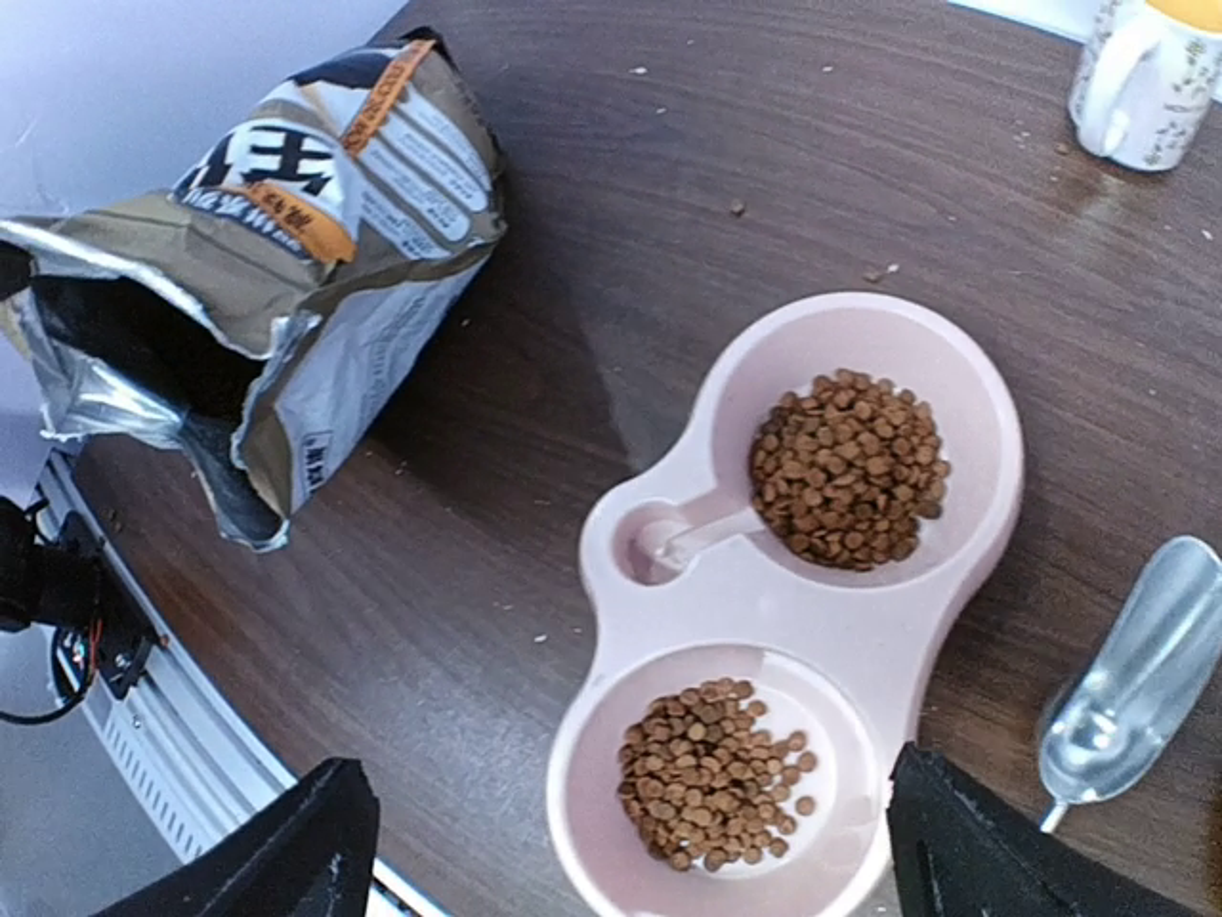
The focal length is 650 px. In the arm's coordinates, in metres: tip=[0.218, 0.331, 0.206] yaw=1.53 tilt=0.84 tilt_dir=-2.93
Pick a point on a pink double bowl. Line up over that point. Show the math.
Pink double bowl: at (697, 593)
Going straight down, the gripper lands at: (746, 737)
Error right in the picture ≈ -0.011 m
Error up in the picture ≈ 0.059 m
Picture right, in the arm's axes = (cos(yaw), sin(yaw)) = (cos(1.53), sin(1.53)) = (0.041, 0.999)
Picture up, in the arm's axes = (-sin(yaw), cos(yaw)) = (-0.999, 0.041)
Move = error right · picture right + error up · picture up = -0.011 · (0.041, 0.999) + 0.059 · (-0.999, 0.041) = (-0.059, -0.009) m
New position = tip + move = (0.218, 0.331) + (-0.059, -0.009) = (0.159, 0.322) m
Length of the move = √((-0.059)² + (-0.009)²) = 0.060 m
Lined up before the move (within 0.02 m)? 0.060 ≥ 0.02, so no
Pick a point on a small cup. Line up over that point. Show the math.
Small cup: at (1121, 125)
Going straight down, the gripper lands at: (746, 737)
Error right in the picture ≈ 0.269 m
Error up in the picture ≈ 0.294 m
Picture right, in the arm's axes = (cos(yaw), sin(yaw)) = (cos(1.53), sin(1.53)) = (0.041, 0.999)
Picture up, in the arm's axes = (-sin(yaw), cos(yaw)) = (-0.999, 0.041)
Move = error right · picture right + error up · picture up = 0.269 · (0.041, 0.999) + 0.294 · (-0.999, 0.041) = (-0.283, 0.281) m
New position = tip + move = (0.218, 0.331) + (-0.283, 0.281) = (-0.065, 0.612) m
Length of the move = √((-0.283)² + 0.281²) = 0.399 m
Lined up before the move (within 0.02 m)? 0.399 ≥ 0.02, so no
